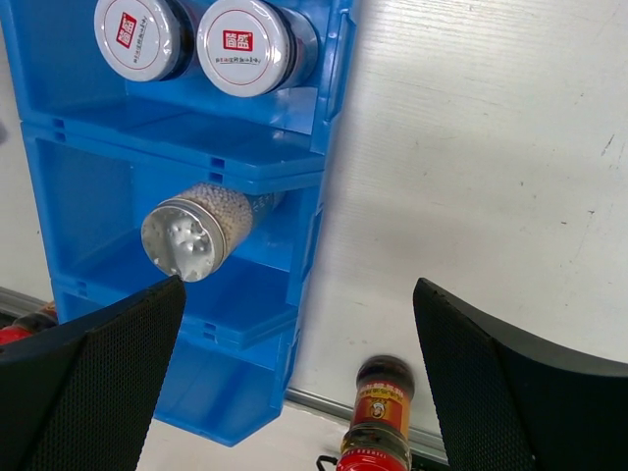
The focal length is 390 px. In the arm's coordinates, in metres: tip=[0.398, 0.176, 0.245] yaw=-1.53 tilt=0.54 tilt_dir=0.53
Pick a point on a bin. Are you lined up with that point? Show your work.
Bin: at (146, 146)
Spot straight below the gripper: (375, 161)
Gap right in the image ~ -0.156 m
Gap up in the image ~ 0.023 m
Image right, in the arm's axes = (cos(yaw), sin(yaw)) = (cos(-1.53), sin(-1.53)) = (0.041, -0.999)
Image up, in the arm's axes = (-sin(yaw), cos(yaw)) = (0.999, 0.041)
Move = gap right * image right + gap up * image up = -0.156 * (0.041, -0.999) + 0.023 * (0.999, 0.041) = (0.017, 0.157) m
Target = tip + move = (0.398, 0.176) + (0.017, 0.157) = (0.415, 0.333) m
Distance to move = sqrt(0.017**2 + 0.157**2) = 0.158 m
Lined up (within 0.02 m)? 0.158 >= 0.02, so no
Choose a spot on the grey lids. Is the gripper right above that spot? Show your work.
Grey lids: at (246, 44)
Spot straight below the gripper: (375, 161)
Gap right in the image ~ -0.076 m
Gap up in the image ~ 0.091 m
Image right, in the arm's axes = (cos(yaw), sin(yaw)) = (cos(-1.53), sin(-1.53)) = (0.041, -0.999)
Image up, in the arm's axes = (-sin(yaw), cos(yaw)) = (0.999, 0.041)
Move = gap right * image right + gap up * image up = -0.076 * (0.041, -0.999) + 0.091 * (0.999, 0.041) = (0.088, 0.080) m
Target = tip + move = (0.398, 0.176) + (0.088, 0.080) = (0.486, 0.256) m
Distance to move = sqrt(0.088**2 + 0.080**2) = 0.119 m
Lined up (within 0.02 m)? 0.119 >= 0.02, so no
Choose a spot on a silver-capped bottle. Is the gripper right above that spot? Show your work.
Silver-capped bottle: at (186, 240)
Spot straight below the gripper: (375, 161)
Gap right in the image ~ -0.102 m
Gap up in the image ~ -0.028 m
Image right, in the arm's axes = (cos(yaw), sin(yaw)) = (cos(-1.53), sin(-1.53)) = (0.041, -0.999)
Image up, in the arm's axes = (-sin(yaw), cos(yaw)) = (0.999, 0.041)
Move = gap right * image right + gap up * image up = -0.102 * (0.041, -0.999) + (-0.028) * (0.999, 0.041) = (-0.032, 0.101) m
Target = tip + move = (0.398, 0.176) + (-0.032, 0.101) = (0.366, 0.277) m
Distance to move = sqrt((-0.032)**2 + 0.101**2) = 0.106 m
Lined up (within 0.02 m)? 0.106 >= 0.02, so no
